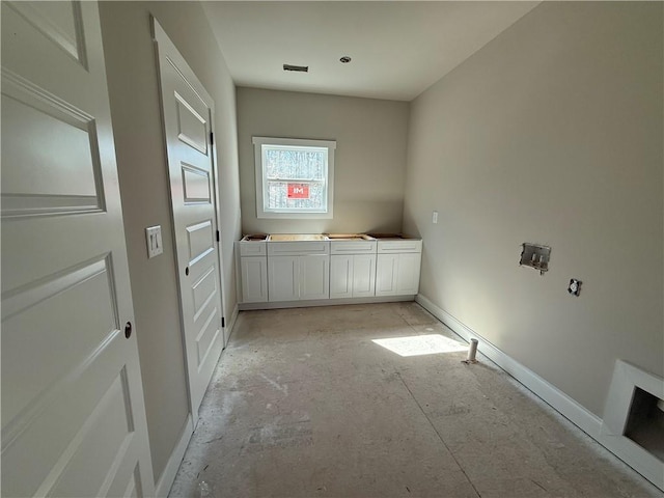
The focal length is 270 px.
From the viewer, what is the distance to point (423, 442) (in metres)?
1.53

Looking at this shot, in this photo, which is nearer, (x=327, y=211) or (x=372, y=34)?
(x=372, y=34)

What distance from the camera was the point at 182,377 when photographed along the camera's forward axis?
144 cm

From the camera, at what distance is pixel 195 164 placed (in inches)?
66.4

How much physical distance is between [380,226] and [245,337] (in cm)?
233

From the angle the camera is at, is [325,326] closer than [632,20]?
No

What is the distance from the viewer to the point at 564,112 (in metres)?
1.70

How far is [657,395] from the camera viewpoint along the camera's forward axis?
51.7 inches

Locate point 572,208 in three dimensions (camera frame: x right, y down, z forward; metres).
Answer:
(1.50, -0.26, 1.68)

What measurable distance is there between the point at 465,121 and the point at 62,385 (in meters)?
3.11

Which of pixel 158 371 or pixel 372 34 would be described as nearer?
pixel 158 371

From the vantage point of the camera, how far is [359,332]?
2.77 m

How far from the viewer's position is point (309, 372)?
2.11 m

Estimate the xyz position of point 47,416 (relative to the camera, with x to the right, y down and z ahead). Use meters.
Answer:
(-0.56, 0.33, 0.53)

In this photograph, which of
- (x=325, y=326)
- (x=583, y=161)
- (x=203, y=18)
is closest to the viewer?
(x=583, y=161)

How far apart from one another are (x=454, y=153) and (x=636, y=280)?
179 cm

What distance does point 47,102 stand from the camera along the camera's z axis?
1.80 ft

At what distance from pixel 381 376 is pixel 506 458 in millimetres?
861

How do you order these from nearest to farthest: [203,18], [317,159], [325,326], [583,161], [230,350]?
[583,161] → [203,18] → [230,350] → [325,326] → [317,159]

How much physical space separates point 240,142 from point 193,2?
1675 millimetres

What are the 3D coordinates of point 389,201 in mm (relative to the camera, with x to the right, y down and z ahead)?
(826, -677, 3857)

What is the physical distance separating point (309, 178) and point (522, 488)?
11.1 feet

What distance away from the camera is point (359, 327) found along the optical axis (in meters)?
2.88
